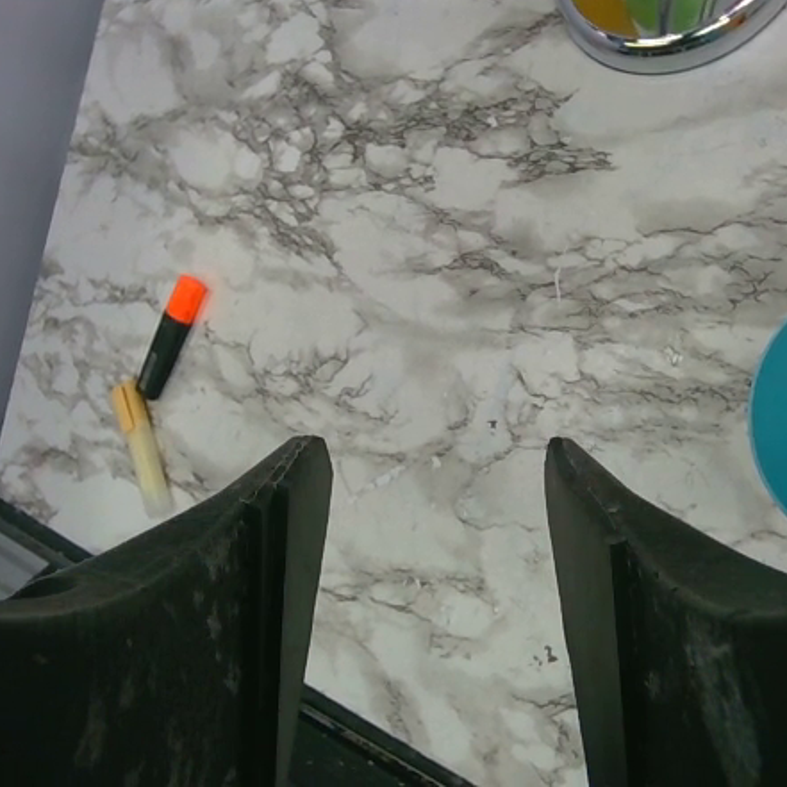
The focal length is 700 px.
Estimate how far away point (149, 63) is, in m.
0.631
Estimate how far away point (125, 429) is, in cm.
57.4
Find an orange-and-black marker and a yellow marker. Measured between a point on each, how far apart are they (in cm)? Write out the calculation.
Orange-and-black marker: at (182, 306), depth ≈ 55.5 cm
Yellow marker: at (131, 413), depth ≈ 57.3 cm
Gap in the image plane ≈ 10.0 cm
Depth gap = 57.3 - 55.5 = 1.8 cm
Straight-line distance = √(gap in the image plane² + depth gap²) = √(10.0² + 1.8²) = 10.2 cm
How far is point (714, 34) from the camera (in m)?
0.376
